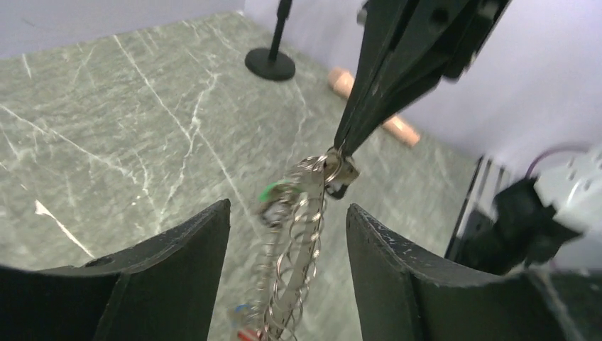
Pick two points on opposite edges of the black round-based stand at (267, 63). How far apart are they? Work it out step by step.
Real size ≈ 10.5 cm
Opposite edges: (246, 57), (294, 71)
Size in the image = √((294 − 246)² + (71 − 57)²) = 50 px
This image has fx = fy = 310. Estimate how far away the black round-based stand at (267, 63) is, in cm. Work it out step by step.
Depth = focal length × real size / size in the image = 310 × 10.5 / 50 = 65.1 cm
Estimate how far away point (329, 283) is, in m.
0.378
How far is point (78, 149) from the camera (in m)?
0.400
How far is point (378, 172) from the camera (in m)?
0.541
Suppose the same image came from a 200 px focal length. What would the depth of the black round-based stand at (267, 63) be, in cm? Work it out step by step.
Depth = focal length × real size / size in the image = 200 × 10.5 / 50 = 42.0 cm
